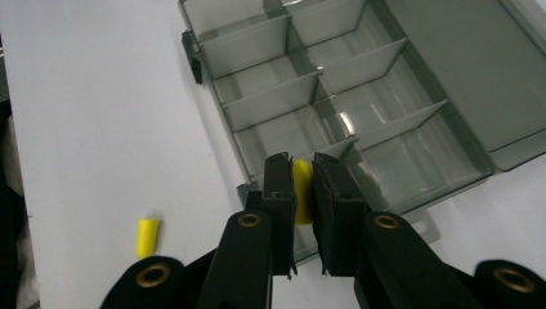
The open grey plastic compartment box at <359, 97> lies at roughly 21.4cm from the camera.
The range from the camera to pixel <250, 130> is 20.8cm.
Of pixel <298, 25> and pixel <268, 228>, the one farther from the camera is pixel <298, 25>.
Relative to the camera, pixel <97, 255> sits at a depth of 18.5cm.
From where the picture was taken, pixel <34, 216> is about 19.3cm away.
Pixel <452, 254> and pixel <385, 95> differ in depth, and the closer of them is pixel <452, 254>.
